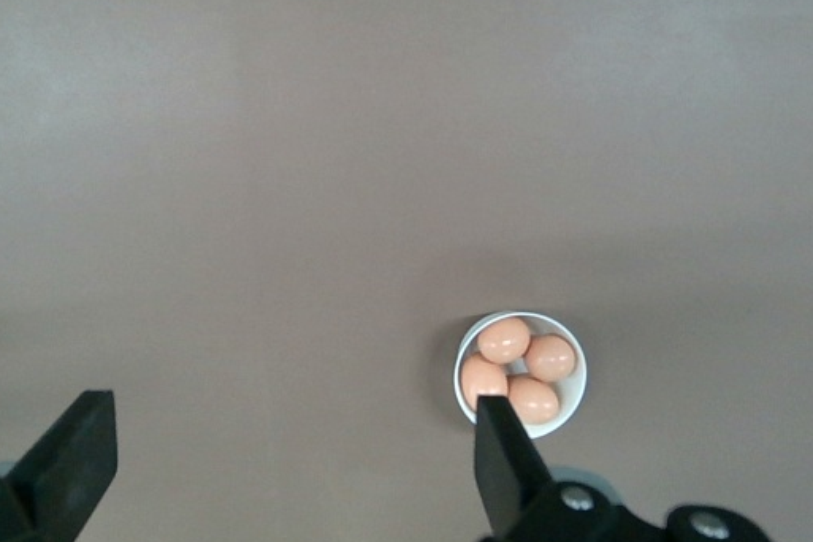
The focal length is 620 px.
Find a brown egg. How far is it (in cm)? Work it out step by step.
Location: (484, 379)
Edge pixels: (461, 387), (502, 369)
Span in pixels = √((502 − 461)² + (387 − 369)²) = 45 px
Physical span ≈ 4.0 cm
Depth = focal length × physical span ÷ span in pixels = 620 × 4.0 ÷ 45 = 55.1 cm
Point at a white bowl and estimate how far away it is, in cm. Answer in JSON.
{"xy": [571, 387], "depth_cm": 54.8}
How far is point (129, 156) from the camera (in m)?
0.574
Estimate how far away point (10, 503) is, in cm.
10.8
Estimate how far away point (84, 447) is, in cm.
13.1
